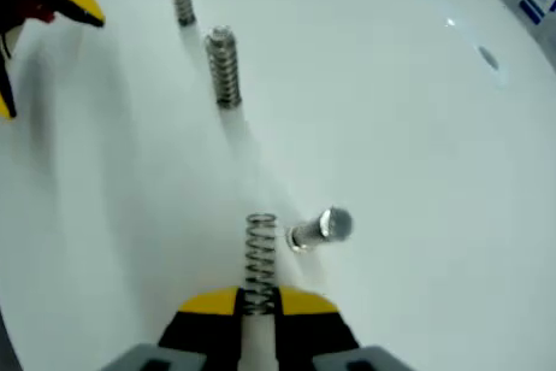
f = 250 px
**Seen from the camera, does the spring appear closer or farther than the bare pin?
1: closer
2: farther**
2

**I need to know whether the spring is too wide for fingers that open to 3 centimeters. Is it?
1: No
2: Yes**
1

